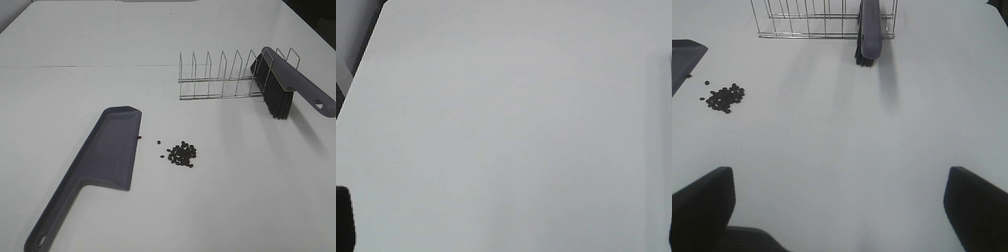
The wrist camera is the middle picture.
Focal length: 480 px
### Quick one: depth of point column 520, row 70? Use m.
roughly 0.498 meters

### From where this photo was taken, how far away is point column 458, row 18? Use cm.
roughly 56.2 centimeters

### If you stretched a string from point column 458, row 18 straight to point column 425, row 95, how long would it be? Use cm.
roughly 12.3 centimeters

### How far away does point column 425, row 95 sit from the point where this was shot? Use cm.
roughly 48.7 centimeters

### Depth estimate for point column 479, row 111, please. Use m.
roughly 0.467 meters

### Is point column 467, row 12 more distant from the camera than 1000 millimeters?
nope

